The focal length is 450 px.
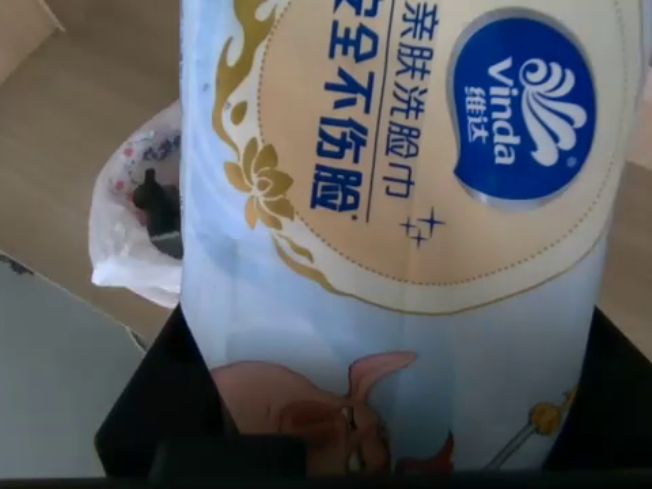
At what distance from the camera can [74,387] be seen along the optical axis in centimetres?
116.6

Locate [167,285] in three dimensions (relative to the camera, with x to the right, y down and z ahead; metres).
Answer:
(-0.157, 0.041, 0.442)

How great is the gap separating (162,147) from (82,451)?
36.84 inches

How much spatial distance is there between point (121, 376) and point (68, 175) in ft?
2.46

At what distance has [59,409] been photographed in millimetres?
1146

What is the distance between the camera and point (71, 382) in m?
1.17

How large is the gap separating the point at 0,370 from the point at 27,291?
0.22 m

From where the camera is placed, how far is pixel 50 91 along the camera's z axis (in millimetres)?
661

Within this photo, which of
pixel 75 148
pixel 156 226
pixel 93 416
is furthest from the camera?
pixel 93 416

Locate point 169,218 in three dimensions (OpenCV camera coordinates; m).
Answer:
(-0.159, -0.027, 0.452)

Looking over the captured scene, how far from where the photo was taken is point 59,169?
1.988 ft

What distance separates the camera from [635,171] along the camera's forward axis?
0.57 meters

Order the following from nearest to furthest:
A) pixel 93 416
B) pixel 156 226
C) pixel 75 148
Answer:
pixel 156 226 → pixel 75 148 → pixel 93 416

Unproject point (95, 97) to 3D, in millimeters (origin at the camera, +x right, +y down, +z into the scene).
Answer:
(-338, -217, 653)

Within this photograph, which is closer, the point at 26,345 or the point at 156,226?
the point at 156,226

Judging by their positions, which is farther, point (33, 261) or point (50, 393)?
point (50, 393)

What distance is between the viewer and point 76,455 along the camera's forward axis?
1.10m

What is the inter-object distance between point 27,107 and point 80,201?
0.20 meters

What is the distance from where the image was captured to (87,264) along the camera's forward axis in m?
0.55

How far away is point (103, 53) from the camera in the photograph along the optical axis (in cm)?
69.3

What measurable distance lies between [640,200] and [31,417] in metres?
1.39

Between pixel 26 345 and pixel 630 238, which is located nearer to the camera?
pixel 630 238

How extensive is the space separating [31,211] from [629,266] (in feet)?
2.46
